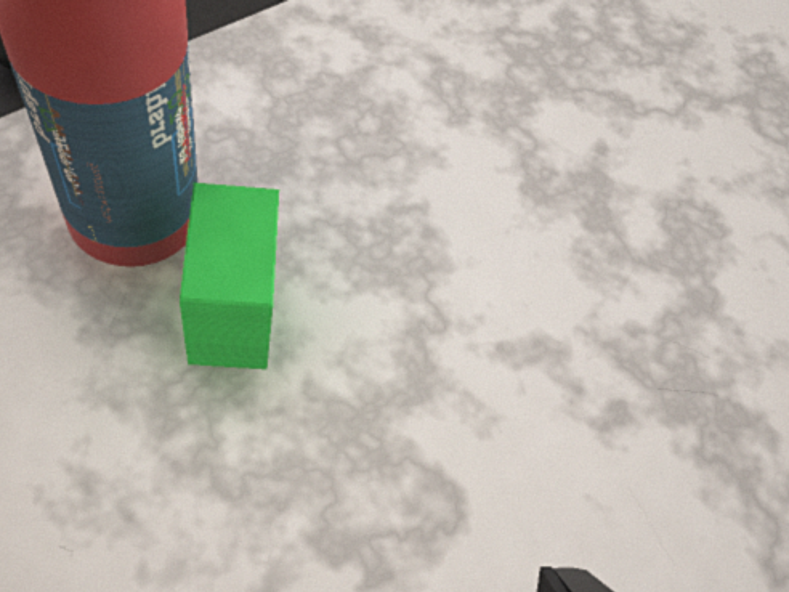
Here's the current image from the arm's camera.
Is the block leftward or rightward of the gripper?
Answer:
left
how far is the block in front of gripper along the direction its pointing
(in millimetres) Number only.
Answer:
187
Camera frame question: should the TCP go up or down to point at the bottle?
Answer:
up
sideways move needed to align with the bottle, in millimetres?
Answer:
left 53
